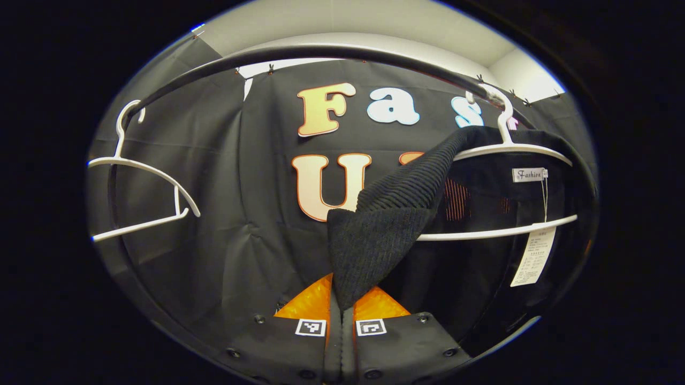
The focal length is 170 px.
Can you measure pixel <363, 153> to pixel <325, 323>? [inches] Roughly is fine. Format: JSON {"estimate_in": 28}
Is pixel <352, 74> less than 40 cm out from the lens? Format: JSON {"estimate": false}
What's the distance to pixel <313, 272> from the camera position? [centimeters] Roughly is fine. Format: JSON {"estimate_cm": 83}
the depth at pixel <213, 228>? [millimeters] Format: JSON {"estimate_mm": 585}
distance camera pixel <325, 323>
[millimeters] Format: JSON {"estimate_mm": 61}
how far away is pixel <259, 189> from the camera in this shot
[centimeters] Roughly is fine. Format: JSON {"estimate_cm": 81}
